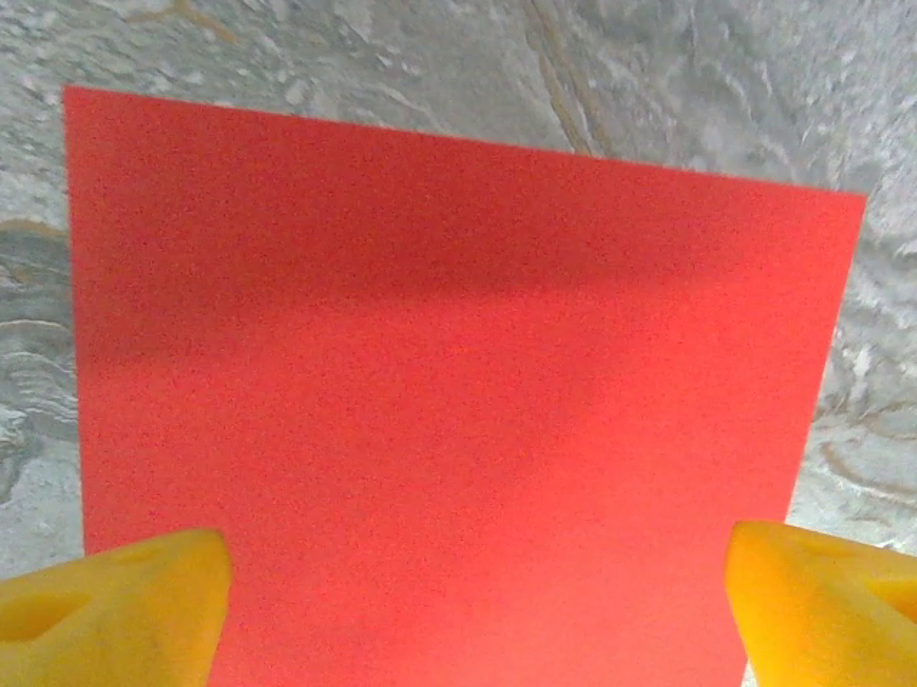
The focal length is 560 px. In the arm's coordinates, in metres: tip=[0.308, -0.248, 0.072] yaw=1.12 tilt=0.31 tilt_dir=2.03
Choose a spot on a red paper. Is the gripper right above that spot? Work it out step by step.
Red paper: pixel (476, 392)
Where the gripper would land: (431, 436)
Error right in the image ≈ 0.011 m
Error up in the image ≈ 0.011 m
Image right, in the arm's axes = (cos(yaw), sin(yaw)) = (cos(1.12), sin(1.12)) = (0.436, 0.900)
Image up, in the arm's axes = (-sin(yaw), cos(yaw)) = (-0.900, 0.436)
Move = error right × image right + error up × image up = 0.011 × (0.436, 0.900) + 0.011 × (-0.900, 0.436) = (-0.005, 0.015) m
New position = tip + move = (0.308, -0.248) + (-0.005, 0.015) = (0.303, -0.233) m
Length of the move = √((-0.005)² + 0.015²) = 0.016 m
Lined up (within 0.02 m)? 0.016 < 0.02, so yes
